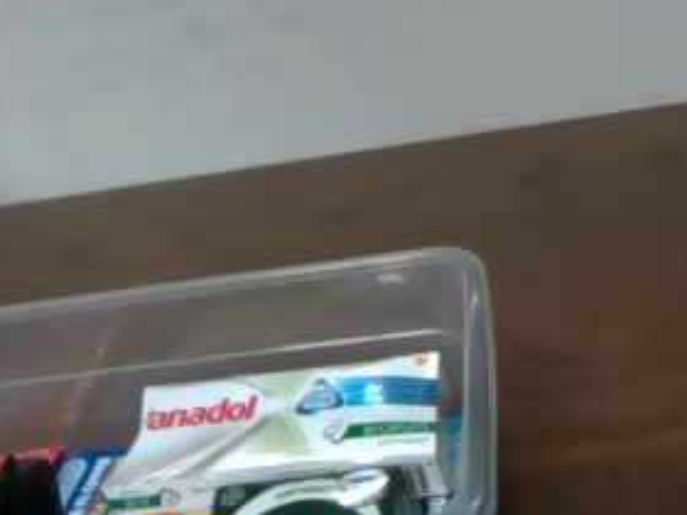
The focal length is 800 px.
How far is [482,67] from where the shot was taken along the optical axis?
57.3 centimetres

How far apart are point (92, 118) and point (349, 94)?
201 mm

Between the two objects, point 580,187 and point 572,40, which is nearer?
point 580,187

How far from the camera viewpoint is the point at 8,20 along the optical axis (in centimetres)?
60.7

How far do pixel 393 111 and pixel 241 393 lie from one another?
34.8 cm

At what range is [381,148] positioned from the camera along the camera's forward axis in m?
0.619

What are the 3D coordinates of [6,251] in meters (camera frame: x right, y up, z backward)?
(-0.244, 0.005, -0.623)

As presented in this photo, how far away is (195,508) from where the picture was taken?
27.7 cm

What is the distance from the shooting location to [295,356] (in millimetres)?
320

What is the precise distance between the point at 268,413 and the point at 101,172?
1.400 ft

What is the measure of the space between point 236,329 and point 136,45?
13.99 inches

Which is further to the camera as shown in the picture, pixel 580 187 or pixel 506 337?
pixel 580 187

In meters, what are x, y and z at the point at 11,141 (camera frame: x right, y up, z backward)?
(-0.257, 0.092, -0.663)

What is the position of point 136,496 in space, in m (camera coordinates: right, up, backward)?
(-0.070, -0.083, -0.290)

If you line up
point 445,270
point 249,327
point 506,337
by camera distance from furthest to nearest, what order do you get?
point 506,337
point 249,327
point 445,270

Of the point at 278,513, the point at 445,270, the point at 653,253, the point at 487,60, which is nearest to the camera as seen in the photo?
the point at 278,513

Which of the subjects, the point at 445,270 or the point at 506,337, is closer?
the point at 445,270

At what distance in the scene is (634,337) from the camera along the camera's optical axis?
366 mm

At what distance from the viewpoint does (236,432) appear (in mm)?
289

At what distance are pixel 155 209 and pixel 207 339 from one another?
321 mm

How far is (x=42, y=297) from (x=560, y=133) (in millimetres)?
372

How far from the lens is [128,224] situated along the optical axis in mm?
614

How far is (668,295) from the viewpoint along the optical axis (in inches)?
15.18
